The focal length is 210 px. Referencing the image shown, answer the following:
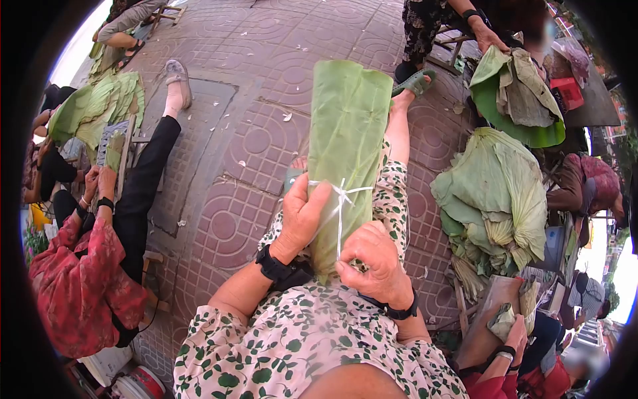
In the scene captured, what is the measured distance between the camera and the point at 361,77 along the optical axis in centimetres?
24.5

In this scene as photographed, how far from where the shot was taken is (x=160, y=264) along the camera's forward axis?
1.892 ft

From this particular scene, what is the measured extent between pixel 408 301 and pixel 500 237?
568 mm

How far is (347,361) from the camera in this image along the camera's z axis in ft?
0.561

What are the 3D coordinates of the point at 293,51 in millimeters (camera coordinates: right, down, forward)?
(-178, -691, 691)

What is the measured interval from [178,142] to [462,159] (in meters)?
1.163

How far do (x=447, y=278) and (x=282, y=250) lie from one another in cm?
80.5

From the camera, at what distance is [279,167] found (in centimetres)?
66.6

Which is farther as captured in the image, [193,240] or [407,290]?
[193,240]

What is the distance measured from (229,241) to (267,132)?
0.402m

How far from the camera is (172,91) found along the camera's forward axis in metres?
0.482

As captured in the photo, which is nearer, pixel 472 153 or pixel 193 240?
pixel 193 240

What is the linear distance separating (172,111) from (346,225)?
0.754m

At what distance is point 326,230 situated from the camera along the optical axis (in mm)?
308

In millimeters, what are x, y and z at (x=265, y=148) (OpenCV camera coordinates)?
(-235, -208, 660)

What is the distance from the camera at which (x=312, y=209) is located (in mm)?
284

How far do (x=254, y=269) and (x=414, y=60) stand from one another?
3.169ft

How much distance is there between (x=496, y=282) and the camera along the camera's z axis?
432mm

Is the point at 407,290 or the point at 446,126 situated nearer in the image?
the point at 407,290

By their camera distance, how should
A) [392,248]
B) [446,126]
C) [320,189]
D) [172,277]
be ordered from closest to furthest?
[392,248] < [320,189] < [172,277] < [446,126]

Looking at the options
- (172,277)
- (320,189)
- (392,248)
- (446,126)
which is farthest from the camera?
(446,126)

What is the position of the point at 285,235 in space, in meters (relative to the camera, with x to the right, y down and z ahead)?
(-0.072, 0.040, 0.296)

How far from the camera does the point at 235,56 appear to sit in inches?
25.37
